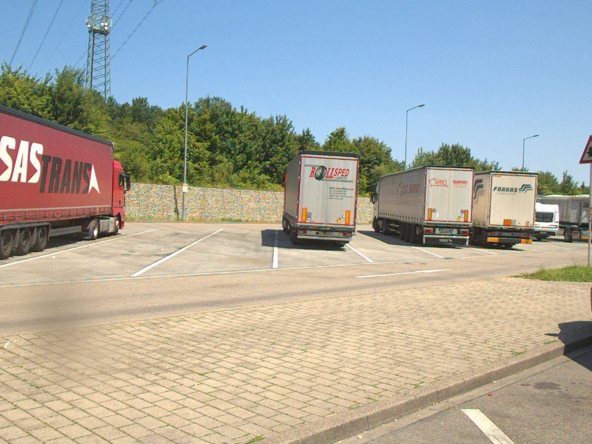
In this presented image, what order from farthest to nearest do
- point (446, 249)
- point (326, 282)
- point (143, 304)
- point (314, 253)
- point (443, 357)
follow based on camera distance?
1. point (446, 249)
2. point (314, 253)
3. point (326, 282)
4. point (143, 304)
5. point (443, 357)

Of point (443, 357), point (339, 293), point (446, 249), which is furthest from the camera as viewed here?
point (446, 249)

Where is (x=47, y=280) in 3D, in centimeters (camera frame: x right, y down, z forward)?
(-563, 126, 1414)

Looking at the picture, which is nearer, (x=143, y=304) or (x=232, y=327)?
(x=232, y=327)

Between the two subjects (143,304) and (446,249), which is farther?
(446,249)

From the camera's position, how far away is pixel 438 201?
3217cm

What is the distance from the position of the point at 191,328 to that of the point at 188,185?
134 ft

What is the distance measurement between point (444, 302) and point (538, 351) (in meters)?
3.58

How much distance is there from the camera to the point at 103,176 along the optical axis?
87.1ft

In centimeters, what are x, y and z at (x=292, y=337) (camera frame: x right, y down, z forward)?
(-4, 128, 732)

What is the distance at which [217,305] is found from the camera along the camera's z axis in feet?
34.0

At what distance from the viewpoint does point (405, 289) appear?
12.0 metres

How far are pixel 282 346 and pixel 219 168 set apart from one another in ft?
158

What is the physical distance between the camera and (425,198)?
32.2m

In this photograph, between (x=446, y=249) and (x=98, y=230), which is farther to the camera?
(x=446, y=249)

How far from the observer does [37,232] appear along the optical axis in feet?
64.7

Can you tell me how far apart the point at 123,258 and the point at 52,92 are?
95.4ft

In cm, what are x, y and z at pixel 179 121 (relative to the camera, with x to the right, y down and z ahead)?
(-989, -817, 5311)

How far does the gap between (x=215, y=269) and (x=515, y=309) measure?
9617 millimetres

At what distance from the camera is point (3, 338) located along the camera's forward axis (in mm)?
6664

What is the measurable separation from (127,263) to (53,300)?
7462 mm

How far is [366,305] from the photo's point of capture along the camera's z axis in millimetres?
9968

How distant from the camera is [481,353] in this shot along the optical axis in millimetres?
6925
